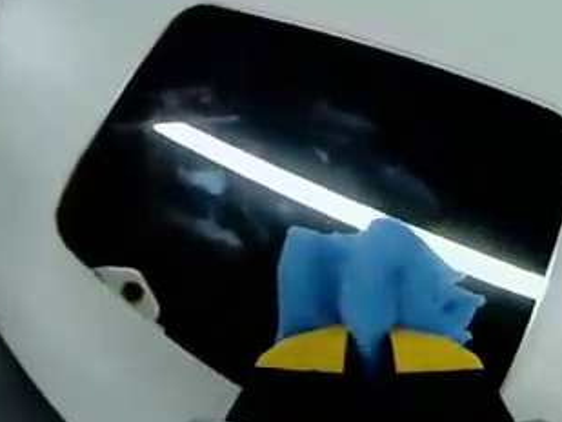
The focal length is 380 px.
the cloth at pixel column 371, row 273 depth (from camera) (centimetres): 11.1
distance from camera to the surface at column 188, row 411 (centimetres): 15.3
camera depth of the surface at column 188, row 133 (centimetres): 18.2
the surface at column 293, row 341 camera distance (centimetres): 10.3
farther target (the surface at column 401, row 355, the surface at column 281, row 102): surface at column 281, row 102
